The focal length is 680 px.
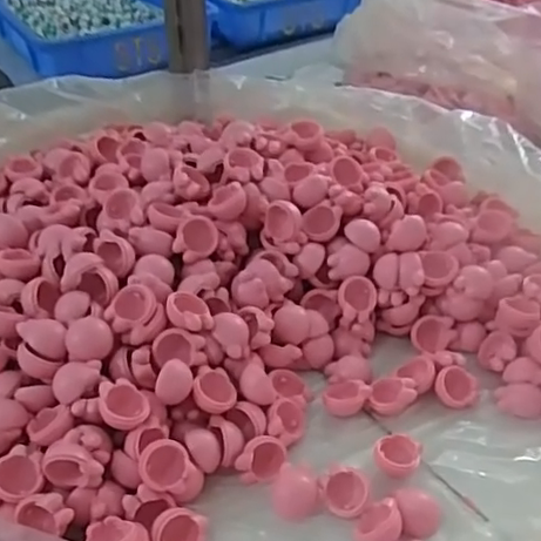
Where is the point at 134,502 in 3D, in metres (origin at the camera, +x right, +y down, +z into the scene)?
(-0.078, 0.134, 0.373)

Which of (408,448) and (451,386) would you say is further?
(451,386)

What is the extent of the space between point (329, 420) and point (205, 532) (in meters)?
0.120

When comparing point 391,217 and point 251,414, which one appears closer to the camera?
point 251,414

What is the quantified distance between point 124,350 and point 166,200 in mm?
139

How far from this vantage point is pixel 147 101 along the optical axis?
68.5 centimetres

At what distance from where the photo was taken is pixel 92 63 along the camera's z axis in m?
0.876

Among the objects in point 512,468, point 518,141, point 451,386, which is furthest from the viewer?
point 518,141

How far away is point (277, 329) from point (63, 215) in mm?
182

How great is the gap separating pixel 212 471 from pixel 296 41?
761mm

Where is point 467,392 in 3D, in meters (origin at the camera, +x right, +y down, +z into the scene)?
(0.138, 0.086, 0.464)

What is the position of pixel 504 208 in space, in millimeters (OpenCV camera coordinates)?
(189, -48, 563)

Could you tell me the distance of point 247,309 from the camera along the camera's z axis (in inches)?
18.32

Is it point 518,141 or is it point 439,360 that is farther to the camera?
point 518,141

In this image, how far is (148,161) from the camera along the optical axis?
0.553 metres

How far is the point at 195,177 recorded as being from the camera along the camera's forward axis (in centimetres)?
52.2

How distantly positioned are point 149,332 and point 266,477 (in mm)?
118

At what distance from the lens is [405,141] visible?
0.662 m

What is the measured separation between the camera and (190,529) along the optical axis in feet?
1.224

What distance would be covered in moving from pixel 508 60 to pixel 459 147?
171mm

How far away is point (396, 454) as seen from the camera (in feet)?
1.365

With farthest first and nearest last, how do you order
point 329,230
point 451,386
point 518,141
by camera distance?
point 518,141 → point 329,230 → point 451,386

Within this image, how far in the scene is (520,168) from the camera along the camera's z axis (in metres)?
0.580
